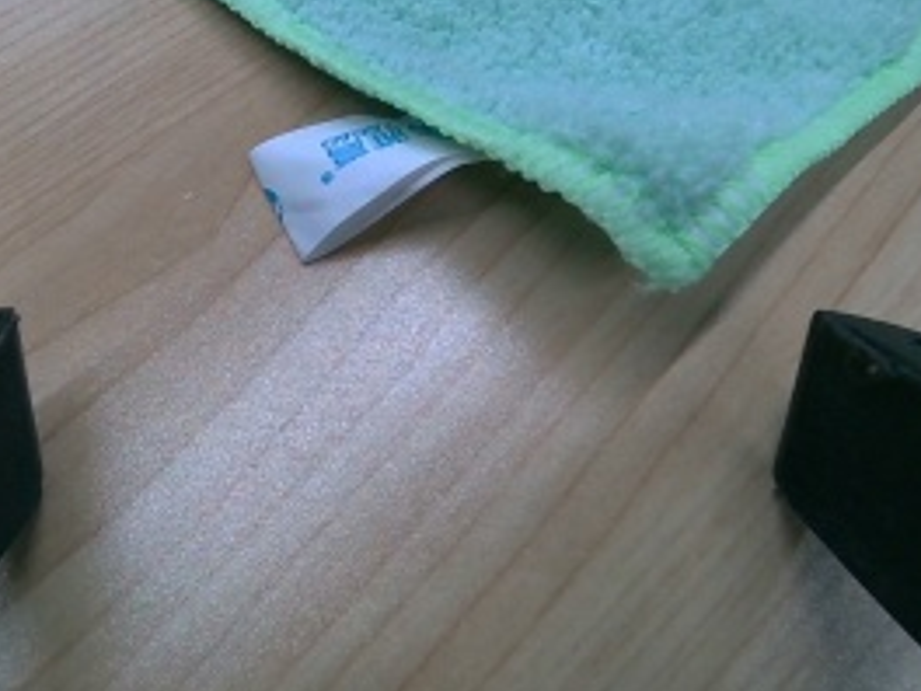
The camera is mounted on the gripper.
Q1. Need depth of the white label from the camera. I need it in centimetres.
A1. 10.8cm.

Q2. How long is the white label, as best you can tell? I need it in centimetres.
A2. 2.6cm.

